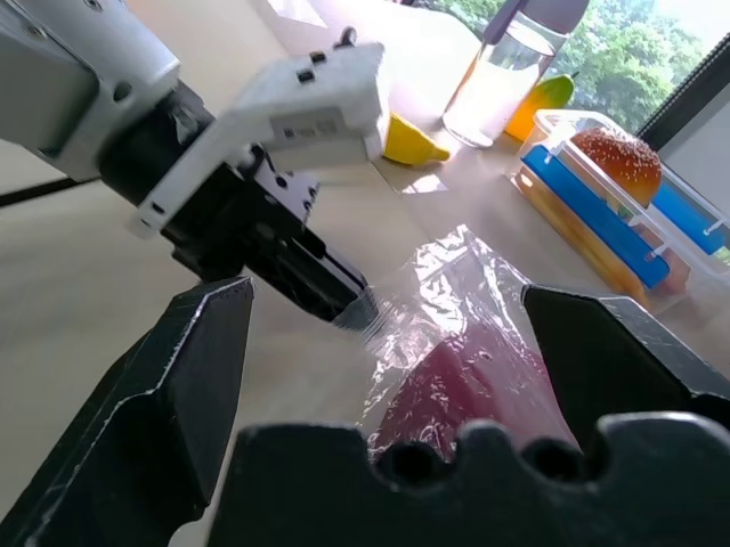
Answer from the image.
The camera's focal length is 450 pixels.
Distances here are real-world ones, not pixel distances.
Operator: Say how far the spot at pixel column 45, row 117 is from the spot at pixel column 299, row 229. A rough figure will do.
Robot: 9 cm
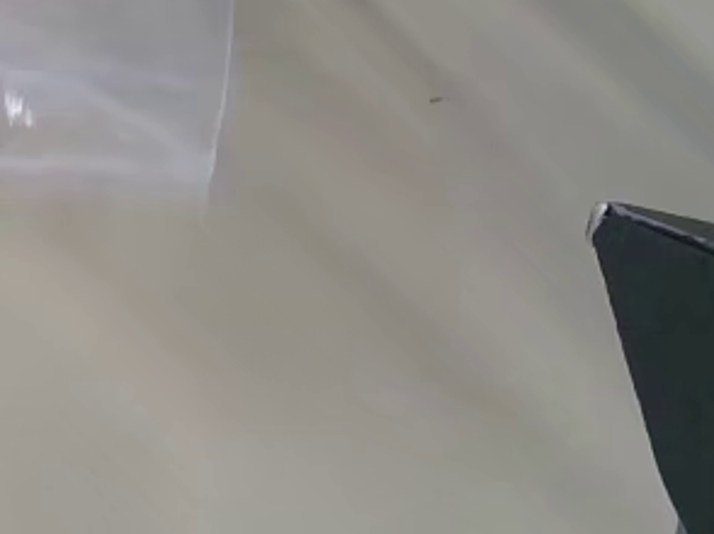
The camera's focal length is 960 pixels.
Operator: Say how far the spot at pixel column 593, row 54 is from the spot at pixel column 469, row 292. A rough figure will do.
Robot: 17 cm
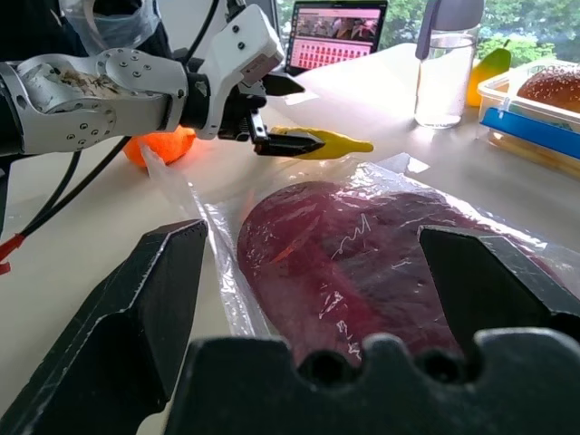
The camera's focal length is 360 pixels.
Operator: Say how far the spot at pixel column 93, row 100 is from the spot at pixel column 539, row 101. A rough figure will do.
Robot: 39 cm
